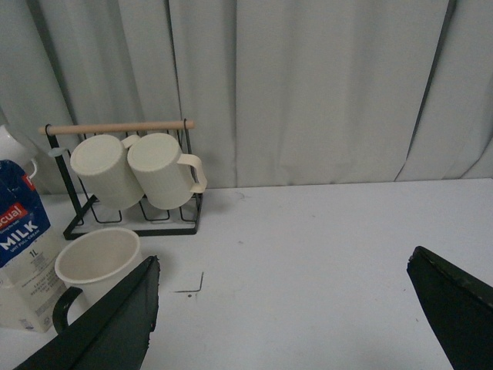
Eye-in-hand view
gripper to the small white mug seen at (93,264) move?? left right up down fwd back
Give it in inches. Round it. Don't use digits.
Left eight inches / down eight inches / forward nine inches

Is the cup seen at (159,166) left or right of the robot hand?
Left

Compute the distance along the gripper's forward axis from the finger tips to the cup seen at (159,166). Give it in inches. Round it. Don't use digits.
Twelve inches

